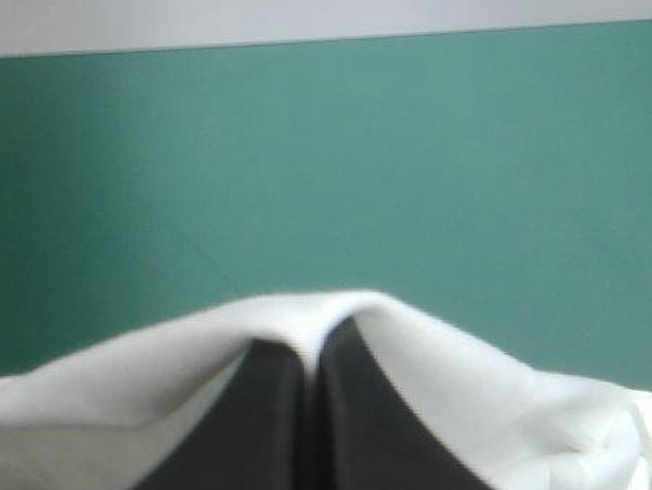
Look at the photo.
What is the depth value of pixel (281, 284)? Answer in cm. Roughly 55.3 centimeters.
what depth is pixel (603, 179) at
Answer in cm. Roughly 67.3 centimeters.
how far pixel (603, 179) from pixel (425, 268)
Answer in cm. Roughly 21.6 centimeters.
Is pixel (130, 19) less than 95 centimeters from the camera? No.
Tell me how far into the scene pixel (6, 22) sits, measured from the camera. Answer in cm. Roughly 185.4 centimeters.
